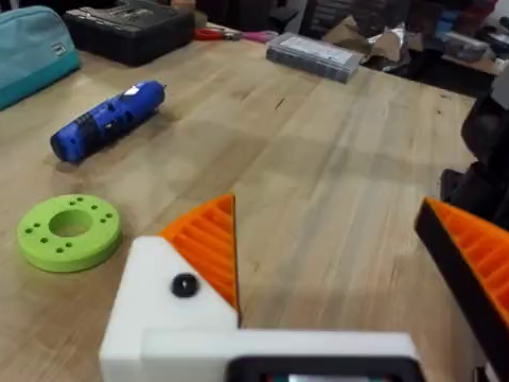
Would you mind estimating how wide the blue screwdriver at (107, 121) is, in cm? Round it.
Just about 5 centimeters.

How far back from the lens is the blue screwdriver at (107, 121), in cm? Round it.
About 48 centimeters.

